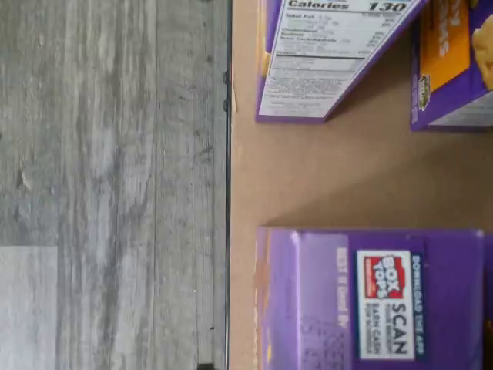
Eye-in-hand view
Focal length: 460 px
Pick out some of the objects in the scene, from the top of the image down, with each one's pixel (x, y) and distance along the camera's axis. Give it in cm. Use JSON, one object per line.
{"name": "purple snack box", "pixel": [312, 53], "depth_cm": 18.6}
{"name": "purple snack box", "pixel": [452, 80], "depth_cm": 25.6}
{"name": "purple snack box", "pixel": [345, 300], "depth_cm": 10.9}

